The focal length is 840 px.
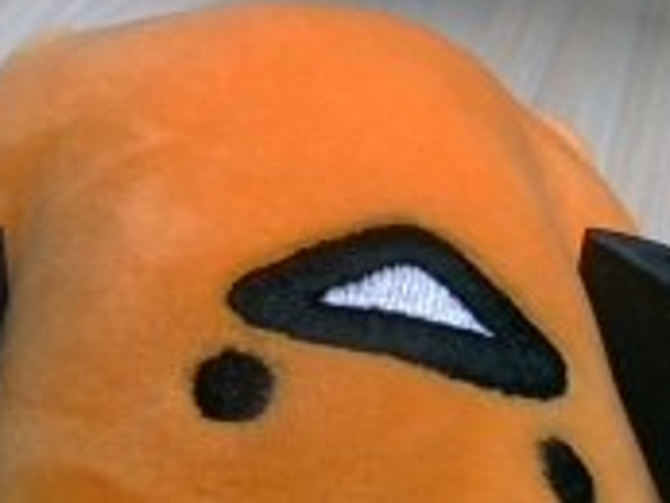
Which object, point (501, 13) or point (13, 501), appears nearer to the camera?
point (13, 501)

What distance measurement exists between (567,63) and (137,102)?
0.848 feet

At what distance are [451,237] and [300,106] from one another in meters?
0.02

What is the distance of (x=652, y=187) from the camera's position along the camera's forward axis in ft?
0.88

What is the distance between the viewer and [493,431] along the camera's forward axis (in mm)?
72

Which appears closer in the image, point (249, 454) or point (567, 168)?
point (249, 454)

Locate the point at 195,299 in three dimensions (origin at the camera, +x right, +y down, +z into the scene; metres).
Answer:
(-0.012, 0.004, 0.073)

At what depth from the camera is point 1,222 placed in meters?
0.09

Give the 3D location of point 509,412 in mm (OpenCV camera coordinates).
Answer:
(14, 13, 74)

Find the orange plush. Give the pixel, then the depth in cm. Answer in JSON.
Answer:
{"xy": [269, 404], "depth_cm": 6.9}

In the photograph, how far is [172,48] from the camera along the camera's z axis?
0.297 ft

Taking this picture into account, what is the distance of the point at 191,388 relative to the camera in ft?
0.23

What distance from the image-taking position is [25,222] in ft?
0.29

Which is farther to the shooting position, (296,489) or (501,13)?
(501,13)

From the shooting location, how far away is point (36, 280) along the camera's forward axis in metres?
0.08

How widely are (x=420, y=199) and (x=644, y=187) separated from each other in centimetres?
20.3

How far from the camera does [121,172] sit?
0.265 feet
